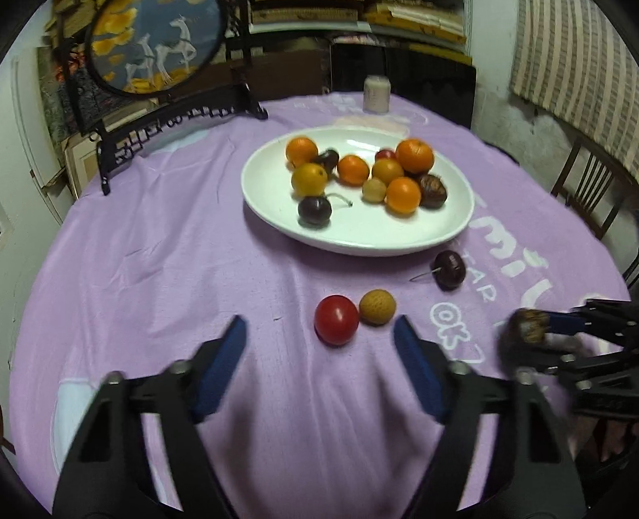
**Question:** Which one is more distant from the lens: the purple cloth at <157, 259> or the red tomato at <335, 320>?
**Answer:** The purple cloth.

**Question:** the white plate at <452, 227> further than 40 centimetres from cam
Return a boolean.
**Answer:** False

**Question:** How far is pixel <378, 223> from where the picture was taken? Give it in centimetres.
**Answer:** Roughly 23.2 centimetres.

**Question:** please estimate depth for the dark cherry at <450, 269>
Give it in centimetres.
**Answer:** Roughly 17.6 centimetres.

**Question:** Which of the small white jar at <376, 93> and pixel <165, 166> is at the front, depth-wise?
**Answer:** Pixel <165, 166>.

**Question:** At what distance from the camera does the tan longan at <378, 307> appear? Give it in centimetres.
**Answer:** Roughly 16.0 centimetres.

